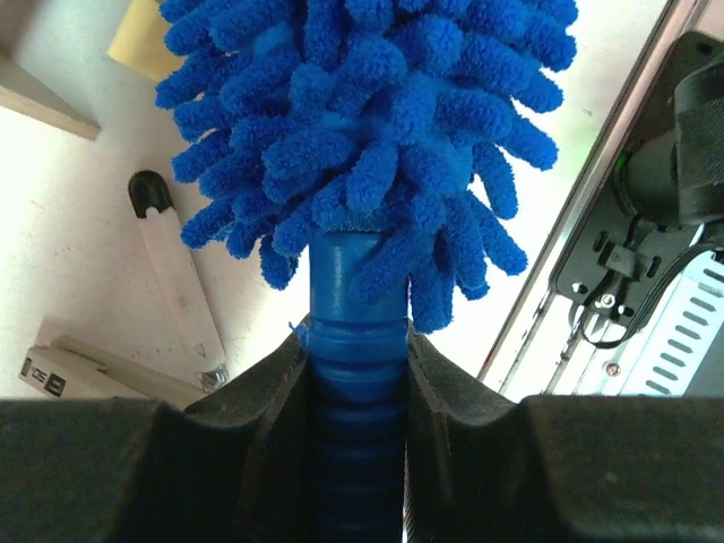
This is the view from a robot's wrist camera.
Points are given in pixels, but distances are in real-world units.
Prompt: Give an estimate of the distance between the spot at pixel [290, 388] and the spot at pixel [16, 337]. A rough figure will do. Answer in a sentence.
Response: The Euclidean distance from the spot at pixel [290, 388] to the spot at pixel [16, 337] measures 14 in.

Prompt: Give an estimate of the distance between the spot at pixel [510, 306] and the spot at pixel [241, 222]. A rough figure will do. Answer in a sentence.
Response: The Euclidean distance from the spot at pixel [510, 306] to the spot at pixel [241, 222] measures 10 in.

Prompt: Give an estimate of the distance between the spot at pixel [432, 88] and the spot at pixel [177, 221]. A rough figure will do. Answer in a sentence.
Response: The Euclidean distance from the spot at pixel [432, 88] to the spot at pixel [177, 221] measures 11 in.

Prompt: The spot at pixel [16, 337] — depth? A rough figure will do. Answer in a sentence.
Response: The spot at pixel [16, 337] appears at a camera distance of 13 in.

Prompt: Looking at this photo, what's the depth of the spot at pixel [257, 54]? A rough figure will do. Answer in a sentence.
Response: The distance from the camera to the spot at pixel [257, 54] comes out to 4 in.

